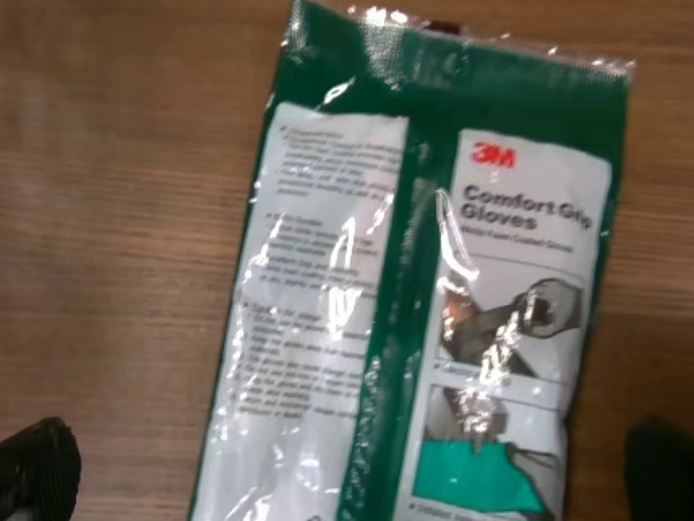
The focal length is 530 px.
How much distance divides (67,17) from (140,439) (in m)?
0.175

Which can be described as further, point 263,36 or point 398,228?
point 263,36

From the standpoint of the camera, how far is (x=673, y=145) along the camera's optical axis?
0.208 meters

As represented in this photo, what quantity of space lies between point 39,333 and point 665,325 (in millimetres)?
241

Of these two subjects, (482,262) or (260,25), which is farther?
(260,25)

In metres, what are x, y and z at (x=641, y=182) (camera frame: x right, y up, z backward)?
(0.117, 0.031, -0.207)

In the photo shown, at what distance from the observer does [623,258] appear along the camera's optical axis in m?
0.203

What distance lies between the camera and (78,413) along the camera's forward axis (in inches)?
7.81

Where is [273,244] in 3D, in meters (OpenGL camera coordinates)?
(-0.026, 0.006, -0.190)

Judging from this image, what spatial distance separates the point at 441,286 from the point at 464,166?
4.5 cm

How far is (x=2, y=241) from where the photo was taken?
0.208m

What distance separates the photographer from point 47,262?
20.6cm

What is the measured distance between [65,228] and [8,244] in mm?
23

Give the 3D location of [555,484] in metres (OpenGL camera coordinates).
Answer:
(0.071, -0.076, -0.176)

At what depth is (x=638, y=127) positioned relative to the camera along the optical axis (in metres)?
0.209

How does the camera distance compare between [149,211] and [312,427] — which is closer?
[312,427]

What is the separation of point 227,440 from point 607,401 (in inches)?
5.53

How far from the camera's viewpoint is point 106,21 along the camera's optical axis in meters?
0.219

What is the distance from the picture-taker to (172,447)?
0.644ft

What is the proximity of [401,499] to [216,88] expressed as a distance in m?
0.172

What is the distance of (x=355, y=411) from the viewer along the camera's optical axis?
0.603ft
